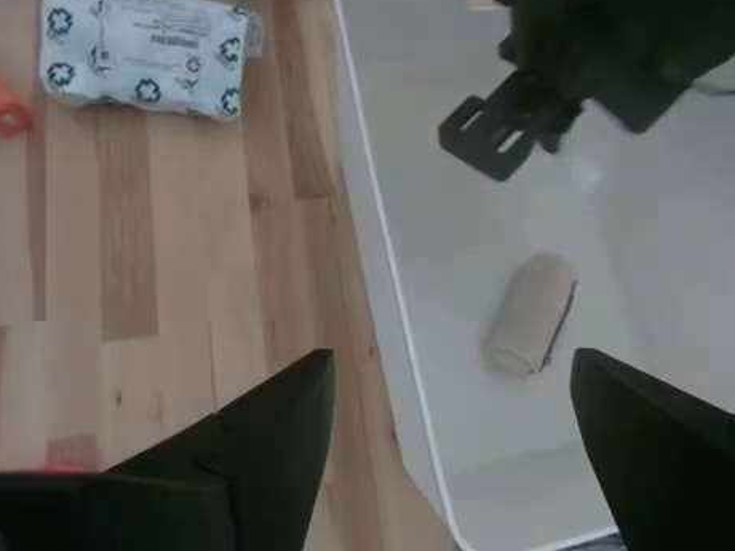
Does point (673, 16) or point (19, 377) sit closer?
point (673, 16)

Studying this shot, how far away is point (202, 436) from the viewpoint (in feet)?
0.224

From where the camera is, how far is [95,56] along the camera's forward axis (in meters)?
0.491

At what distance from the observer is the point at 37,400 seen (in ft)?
1.444

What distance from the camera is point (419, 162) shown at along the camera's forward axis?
1.760 ft

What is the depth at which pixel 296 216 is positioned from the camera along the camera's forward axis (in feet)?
1.672

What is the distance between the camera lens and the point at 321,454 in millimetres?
95

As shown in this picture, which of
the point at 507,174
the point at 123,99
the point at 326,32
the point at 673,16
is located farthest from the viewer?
the point at 326,32

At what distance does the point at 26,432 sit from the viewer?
43.2 centimetres

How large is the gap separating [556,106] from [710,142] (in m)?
0.171

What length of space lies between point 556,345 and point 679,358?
0.352ft

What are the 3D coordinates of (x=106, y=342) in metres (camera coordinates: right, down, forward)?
(-0.223, 0.058, 0.458)

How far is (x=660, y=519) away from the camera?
0.072 m

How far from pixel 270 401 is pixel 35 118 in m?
0.552

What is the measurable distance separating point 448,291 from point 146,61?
35.5 centimetres

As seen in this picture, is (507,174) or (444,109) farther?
(444,109)

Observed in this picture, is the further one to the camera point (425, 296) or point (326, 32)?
point (326, 32)

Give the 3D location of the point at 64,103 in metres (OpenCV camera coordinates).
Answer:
(-0.291, -0.166, 0.519)

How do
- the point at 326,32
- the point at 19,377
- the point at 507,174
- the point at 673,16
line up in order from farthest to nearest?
the point at 326,32
the point at 19,377
the point at 507,174
the point at 673,16

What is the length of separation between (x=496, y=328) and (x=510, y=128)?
0.695 feet

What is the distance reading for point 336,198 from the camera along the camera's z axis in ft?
1.702

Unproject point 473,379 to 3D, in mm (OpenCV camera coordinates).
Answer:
(99, 97, 476)

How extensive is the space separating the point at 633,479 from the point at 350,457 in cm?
39.5
